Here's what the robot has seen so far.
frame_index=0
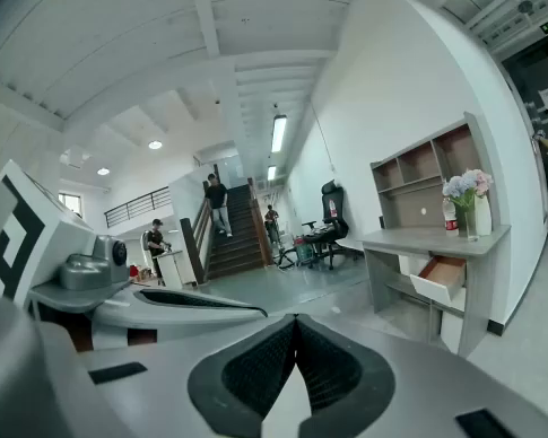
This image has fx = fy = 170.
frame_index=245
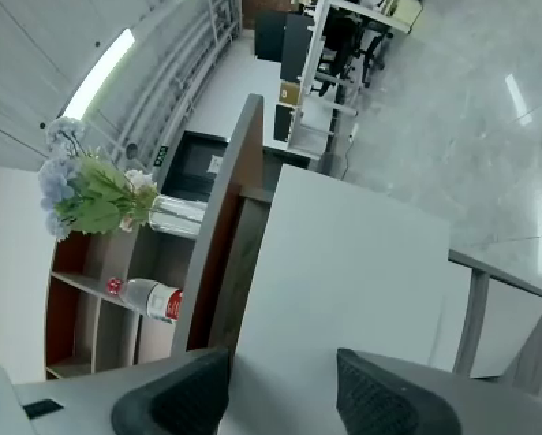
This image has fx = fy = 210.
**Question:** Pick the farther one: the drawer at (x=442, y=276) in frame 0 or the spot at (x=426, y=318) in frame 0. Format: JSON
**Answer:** {"result": "spot at (x=426, y=318) in frame 0"}

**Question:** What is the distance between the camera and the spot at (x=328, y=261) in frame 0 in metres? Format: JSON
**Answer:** {"result_m": 2.36}

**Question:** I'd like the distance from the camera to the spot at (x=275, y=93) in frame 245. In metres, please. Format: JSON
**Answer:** {"result_m": 3.83}

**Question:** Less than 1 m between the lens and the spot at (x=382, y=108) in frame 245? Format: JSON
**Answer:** {"result": false}

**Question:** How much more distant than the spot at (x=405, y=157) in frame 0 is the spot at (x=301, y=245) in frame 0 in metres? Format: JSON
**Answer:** {"result_m": 1.58}

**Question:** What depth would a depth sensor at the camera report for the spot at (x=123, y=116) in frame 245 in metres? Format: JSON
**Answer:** {"result_m": 2.32}

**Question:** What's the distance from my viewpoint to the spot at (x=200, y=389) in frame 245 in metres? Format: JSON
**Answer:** {"result_m": 0.07}

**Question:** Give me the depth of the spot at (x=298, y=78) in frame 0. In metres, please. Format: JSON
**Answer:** {"result_m": 2.03}

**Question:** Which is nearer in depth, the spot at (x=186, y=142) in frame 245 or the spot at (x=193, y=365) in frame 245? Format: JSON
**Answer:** {"result": "spot at (x=193, y=365) in frame 245"}

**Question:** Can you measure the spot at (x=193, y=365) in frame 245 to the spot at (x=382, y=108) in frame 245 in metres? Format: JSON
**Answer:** {"result_m": 2.11}

